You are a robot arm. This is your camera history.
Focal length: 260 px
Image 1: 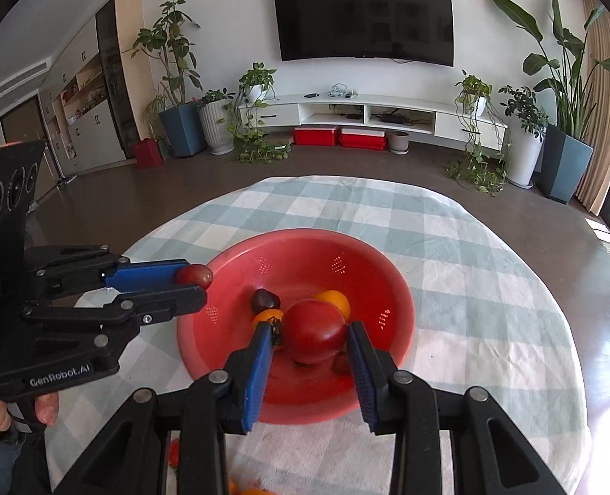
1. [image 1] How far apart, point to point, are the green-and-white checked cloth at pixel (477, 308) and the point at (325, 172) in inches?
The straight-line distance between the green-and-white checked cloth at pixel (477, 308) and the point at (325, 172) is 58.8 inches.
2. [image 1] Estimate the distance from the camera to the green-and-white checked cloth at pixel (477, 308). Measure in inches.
The green-and-white checked cloth at pixel (477, 308) is at a depth of 9.3 inches.
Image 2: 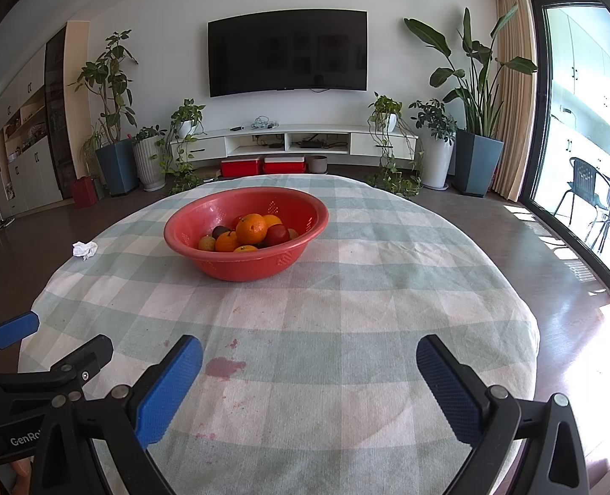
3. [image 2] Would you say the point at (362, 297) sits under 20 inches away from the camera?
yes
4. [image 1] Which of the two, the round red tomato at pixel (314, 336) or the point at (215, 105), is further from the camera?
Between the round red tomato at pixel (314, 336) and the point at (215, 105), the one lying at greater depth is the point at (215, 105).
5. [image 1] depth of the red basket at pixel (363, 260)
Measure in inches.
Relative to the camera, the red basket at pixel (363, 260) sits at a depth of 9.7 inches.
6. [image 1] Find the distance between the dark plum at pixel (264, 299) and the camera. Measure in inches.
The estimated depth of the dark plum at pixel (264, 299) from the camera is 9.7 inches.
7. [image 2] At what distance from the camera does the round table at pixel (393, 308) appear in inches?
The z-distance from the camera to the round table at pixel (393, 308) is 9.5 inches.
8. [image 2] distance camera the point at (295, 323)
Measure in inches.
The point at (295, 323) has a depth from the camera of 9.1 inches.
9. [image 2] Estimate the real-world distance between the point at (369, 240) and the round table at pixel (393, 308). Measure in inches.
The 3D distance between the point at (369, 240) and the round table at pixel (393, 308) comes to 5.1 inches.
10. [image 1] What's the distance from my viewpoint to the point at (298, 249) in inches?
From where the picture was taken, the point at (298, 249) is about 10.9 inches away.
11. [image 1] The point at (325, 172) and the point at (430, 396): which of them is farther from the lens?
Of the point at (325, 172) and the point at (430, 396), the more distant from the viewpoint is the point at (325, 172).
